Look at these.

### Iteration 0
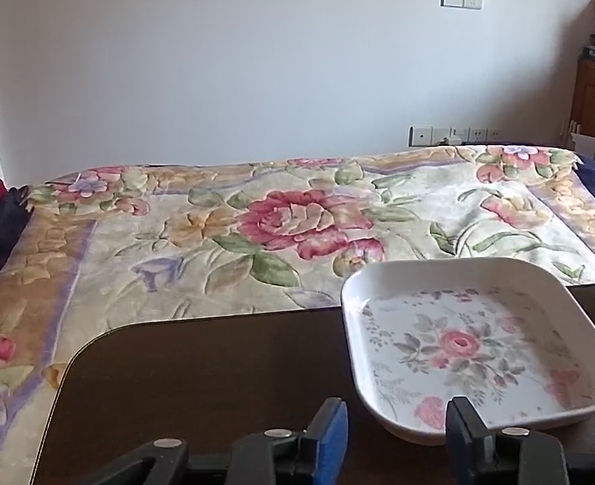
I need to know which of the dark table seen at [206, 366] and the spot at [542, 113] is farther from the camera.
The spot at [542, 113].

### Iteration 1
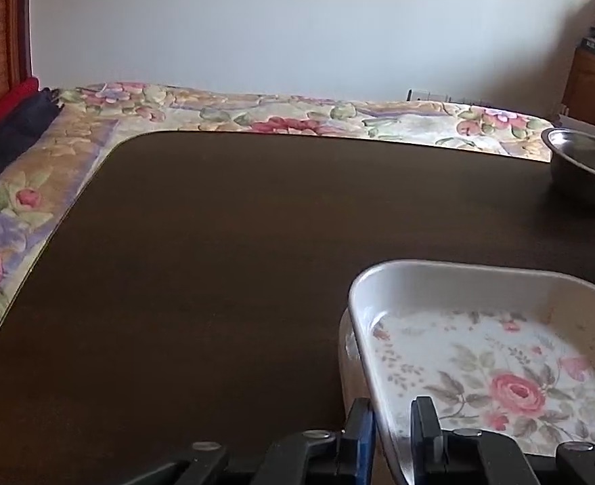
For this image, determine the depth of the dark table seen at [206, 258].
Roughly 303 millimetres.
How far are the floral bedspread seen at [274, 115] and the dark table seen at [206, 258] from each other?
Roughly 1043 millimetres.
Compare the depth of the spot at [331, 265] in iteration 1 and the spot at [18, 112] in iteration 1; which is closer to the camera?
The spot at [331, 265] in iteration 1.
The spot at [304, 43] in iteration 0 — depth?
Roughly 1836 millimetres.
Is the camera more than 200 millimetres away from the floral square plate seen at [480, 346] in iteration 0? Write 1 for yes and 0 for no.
1
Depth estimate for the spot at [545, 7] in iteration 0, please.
Roughly 1784 millimetres.
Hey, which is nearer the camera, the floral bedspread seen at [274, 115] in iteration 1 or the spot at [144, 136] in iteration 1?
The spot at [144, 136] in iteration 1.
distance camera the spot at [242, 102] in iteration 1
Roughly 1362 millimetres.
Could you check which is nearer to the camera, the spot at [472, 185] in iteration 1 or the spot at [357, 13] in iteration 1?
The spot at [472, 185] in iteration 1.
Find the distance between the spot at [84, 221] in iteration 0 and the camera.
Roughly 999 millimetres.
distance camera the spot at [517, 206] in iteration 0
Roughly 1054 millimetres.
